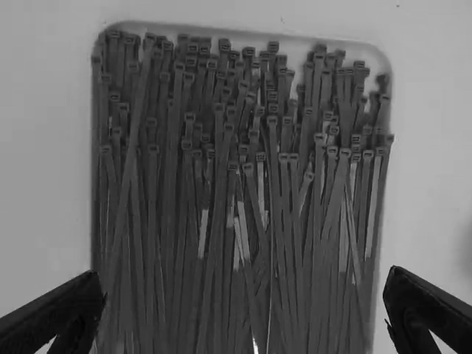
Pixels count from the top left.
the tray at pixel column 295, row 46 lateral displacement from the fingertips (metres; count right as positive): 0.047
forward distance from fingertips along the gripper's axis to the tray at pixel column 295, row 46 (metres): 0.212
